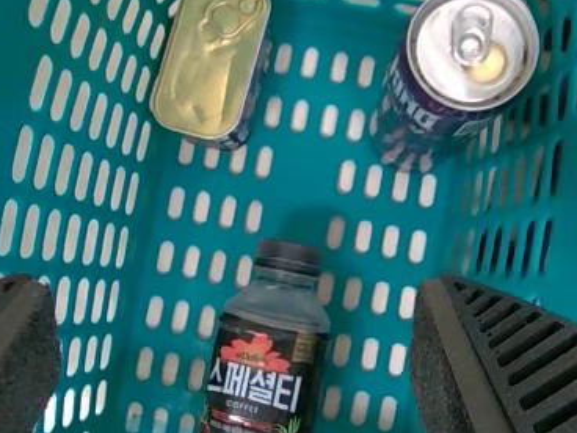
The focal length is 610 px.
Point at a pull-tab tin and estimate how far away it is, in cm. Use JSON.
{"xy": [215, 58], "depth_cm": 36.6}
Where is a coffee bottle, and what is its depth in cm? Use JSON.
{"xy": [264, 405], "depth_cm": 33.2}
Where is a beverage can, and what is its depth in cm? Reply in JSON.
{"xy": [468, 57], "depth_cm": 25.4}
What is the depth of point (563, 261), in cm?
23.3
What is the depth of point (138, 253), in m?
0.40
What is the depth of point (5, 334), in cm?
9.9
